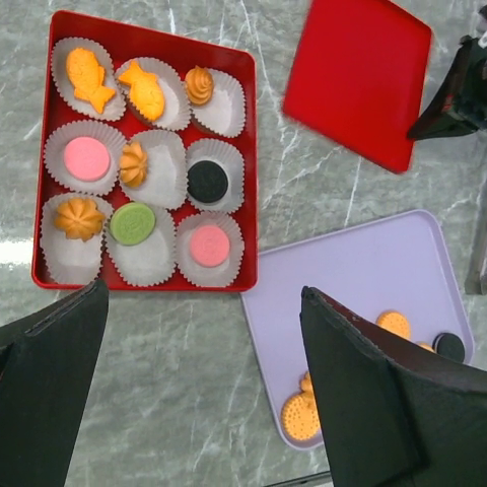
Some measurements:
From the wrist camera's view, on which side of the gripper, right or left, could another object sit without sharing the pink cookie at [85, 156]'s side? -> Right
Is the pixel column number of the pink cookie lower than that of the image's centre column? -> Yes
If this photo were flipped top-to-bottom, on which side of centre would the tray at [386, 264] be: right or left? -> Right
